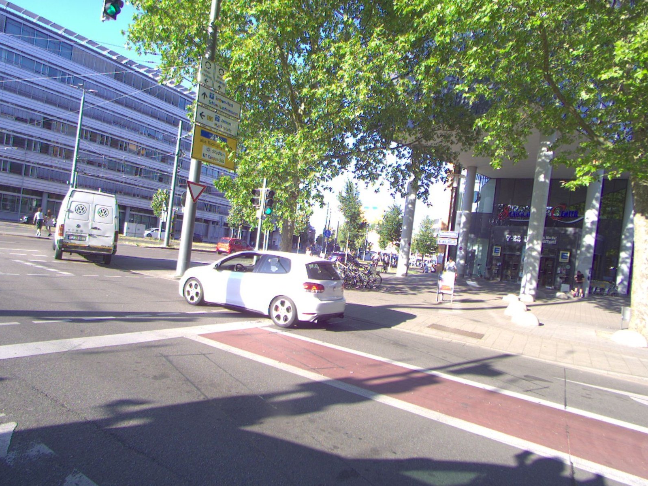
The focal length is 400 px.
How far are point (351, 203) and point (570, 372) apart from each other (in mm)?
32308

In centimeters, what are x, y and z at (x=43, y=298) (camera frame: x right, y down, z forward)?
(-540, 103, 753)

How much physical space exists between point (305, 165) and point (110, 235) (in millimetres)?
7566

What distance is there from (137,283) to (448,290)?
39.4ft

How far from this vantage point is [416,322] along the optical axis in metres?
10.3

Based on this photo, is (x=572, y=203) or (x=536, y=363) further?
(x=572, y=203)

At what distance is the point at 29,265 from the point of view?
12.3m

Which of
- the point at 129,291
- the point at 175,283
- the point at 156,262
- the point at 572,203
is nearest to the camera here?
the point at 129,291

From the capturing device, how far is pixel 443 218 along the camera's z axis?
131 feet

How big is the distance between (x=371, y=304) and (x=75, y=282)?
823 cm

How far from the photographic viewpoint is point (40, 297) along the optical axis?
24.9 feet

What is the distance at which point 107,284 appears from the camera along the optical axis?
10464mm

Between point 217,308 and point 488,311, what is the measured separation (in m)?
11.0

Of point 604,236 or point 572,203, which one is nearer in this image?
point 604,236

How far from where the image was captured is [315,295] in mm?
7688

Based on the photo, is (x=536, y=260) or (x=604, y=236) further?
(x=604, y=236)

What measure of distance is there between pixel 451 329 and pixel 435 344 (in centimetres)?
186

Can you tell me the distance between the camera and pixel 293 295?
7.83 m

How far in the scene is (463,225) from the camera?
35430mm

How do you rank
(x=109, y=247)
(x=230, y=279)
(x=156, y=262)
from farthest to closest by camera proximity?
(x=156, y=262)
(x=109, y=247)
(x=230, y=279)

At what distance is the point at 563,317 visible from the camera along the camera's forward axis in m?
16.3

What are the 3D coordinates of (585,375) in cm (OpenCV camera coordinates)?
(467, 228, 723)

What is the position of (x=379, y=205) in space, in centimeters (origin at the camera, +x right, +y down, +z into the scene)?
(681, -436, 4939)
